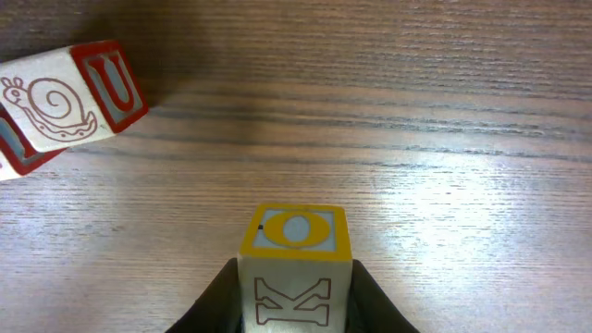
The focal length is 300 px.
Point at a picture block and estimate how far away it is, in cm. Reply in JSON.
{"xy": [294, 255], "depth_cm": 7.8}
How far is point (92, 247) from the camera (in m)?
0.162
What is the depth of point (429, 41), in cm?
11.5
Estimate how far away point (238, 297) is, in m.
0.082
